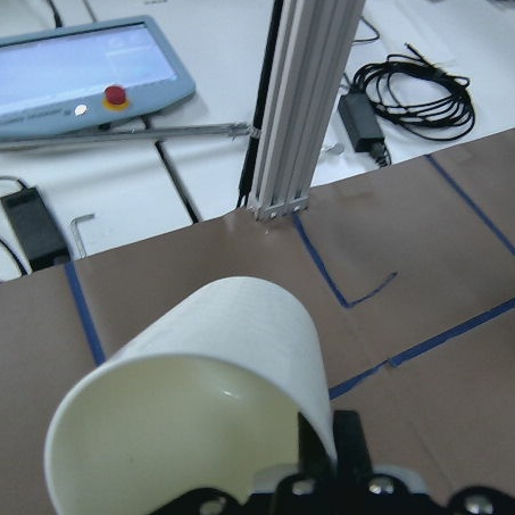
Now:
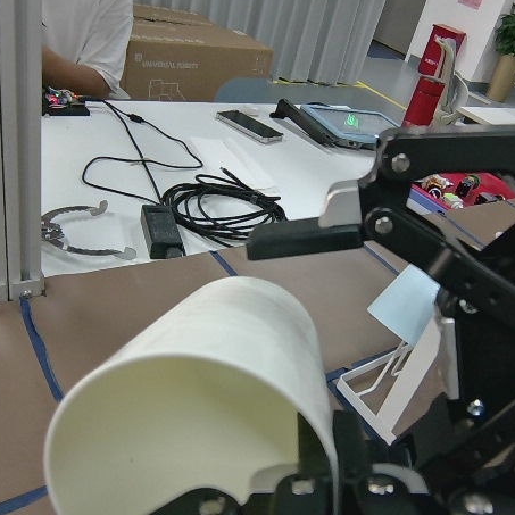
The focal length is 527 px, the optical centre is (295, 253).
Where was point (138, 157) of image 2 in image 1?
hidden
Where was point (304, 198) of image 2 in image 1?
[485, 76]
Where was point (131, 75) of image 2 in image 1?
out of view
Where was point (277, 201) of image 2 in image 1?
[459, 79]
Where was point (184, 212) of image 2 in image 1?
[377, 99]
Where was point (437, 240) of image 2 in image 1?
moved
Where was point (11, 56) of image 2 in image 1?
[337, 22]
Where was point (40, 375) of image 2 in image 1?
[325, 284]
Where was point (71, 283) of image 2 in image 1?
[322, 195]
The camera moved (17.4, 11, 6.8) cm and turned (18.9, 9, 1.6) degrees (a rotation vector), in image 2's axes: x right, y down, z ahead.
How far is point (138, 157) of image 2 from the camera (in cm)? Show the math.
Match in image 1: hidden, so can't triangulate
Estimated depth ≈ 101.6 cm
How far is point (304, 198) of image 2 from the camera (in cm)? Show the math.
Match in image 1: (485, 76)
Lens distortion: small
Without the rotation = (485, 76) rotated by (-18.9, -9, -1.6) degrees = (386, 256)
Disparity in x = 386 - 304 = 82 px
Pixels from centre = 386 - 295 = 91 px
Depth = (focal length · move right - pixels from centre · move ahead) / disparity = (527 · 17.4 - 91 · 6.8) / 82 = (9169.8 - 618.8) / 82 = 8551 / 82 = 104.3 cm
